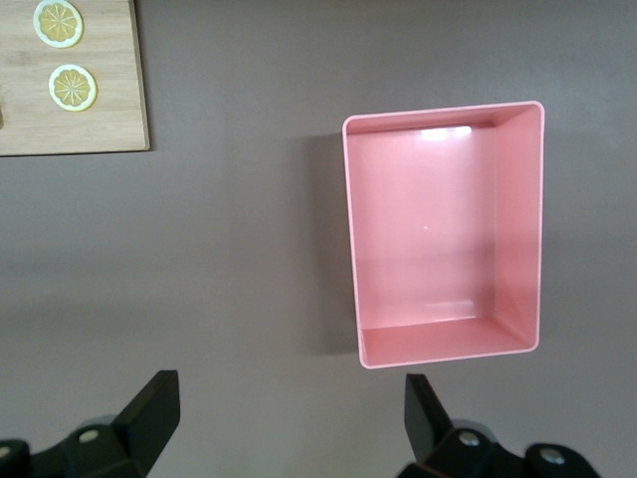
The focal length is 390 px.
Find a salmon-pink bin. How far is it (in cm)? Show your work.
Position in the image: (445, 181)
Edges: (350, 242), (541, 228)
Size in the image = sqrt((541 - 350)^2 + (242 - 228)^2) = 192 px
Physical size ≈ 25.1 cm
Depth = focal length * physical size / size in the image = 390 * 25.1 / 192 = 51.0 cm
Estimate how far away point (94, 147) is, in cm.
52.1
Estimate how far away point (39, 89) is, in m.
0.50
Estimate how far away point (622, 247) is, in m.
0.59
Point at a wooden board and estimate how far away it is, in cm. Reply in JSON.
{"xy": [36, 126], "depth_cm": 51.1}
